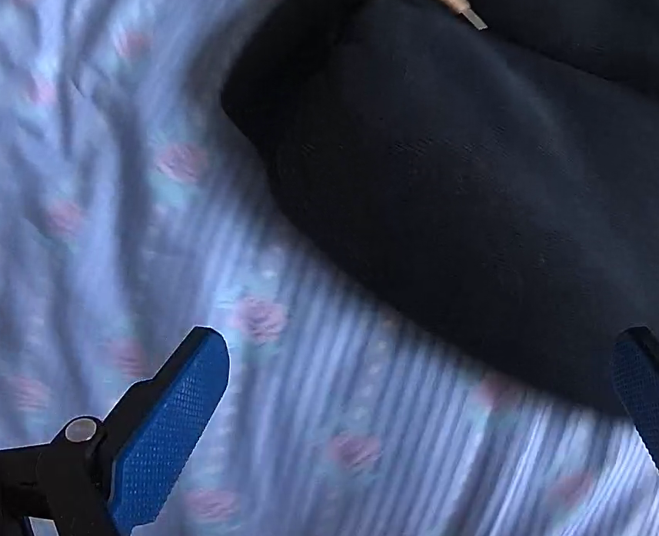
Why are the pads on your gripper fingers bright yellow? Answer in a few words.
They're blue, not yellow.
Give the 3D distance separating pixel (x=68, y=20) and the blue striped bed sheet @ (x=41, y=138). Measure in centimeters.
~6.3 centimetres
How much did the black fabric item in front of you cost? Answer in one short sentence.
I can't tell its price from a photo.
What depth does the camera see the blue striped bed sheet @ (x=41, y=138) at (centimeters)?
~19.3 centimetres
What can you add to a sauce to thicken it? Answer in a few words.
A cornstarch and water slurry.
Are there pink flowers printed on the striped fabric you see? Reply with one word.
Yes
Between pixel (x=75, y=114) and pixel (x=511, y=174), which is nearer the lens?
pixel (x=511, y=174)
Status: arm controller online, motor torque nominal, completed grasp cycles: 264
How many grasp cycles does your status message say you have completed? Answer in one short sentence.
I have completed 264 grasp cycles.
